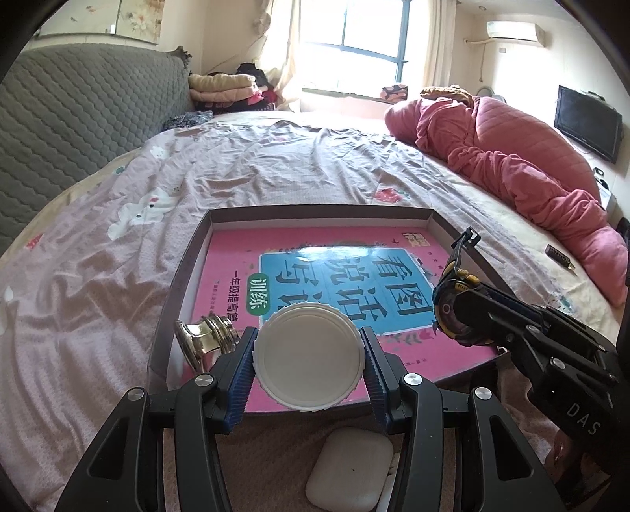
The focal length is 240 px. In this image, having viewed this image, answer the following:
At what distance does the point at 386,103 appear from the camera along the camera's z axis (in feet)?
7.656

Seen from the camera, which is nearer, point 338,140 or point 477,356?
point 477,356

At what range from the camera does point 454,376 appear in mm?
120

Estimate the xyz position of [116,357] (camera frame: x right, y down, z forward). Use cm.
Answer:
(-15.7, 7.1, 14.1)

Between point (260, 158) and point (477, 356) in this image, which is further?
point (260, 158)

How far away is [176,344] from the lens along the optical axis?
0.148m

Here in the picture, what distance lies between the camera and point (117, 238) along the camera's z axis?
25.0cm

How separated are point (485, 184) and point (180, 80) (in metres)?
1.733

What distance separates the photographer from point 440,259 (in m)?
0.265

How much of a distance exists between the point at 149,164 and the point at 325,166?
42.5cm

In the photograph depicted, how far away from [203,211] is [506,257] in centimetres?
47.3

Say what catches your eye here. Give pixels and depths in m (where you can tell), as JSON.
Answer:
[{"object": "round white ribbed lid", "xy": [309, 358], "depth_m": 0.100}, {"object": "shallow box tray", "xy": [189, 268], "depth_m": 0.199}, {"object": "bed", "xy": [98, 252]}]

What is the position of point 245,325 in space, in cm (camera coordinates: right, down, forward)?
(-5.1, 4.3, 18.0)

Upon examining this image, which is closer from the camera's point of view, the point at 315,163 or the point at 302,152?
the point at 315,163

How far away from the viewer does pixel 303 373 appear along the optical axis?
9.6 cm

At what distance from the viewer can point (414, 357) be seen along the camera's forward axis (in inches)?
6.47

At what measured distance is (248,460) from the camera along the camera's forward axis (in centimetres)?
10.9

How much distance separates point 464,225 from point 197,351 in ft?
1.425
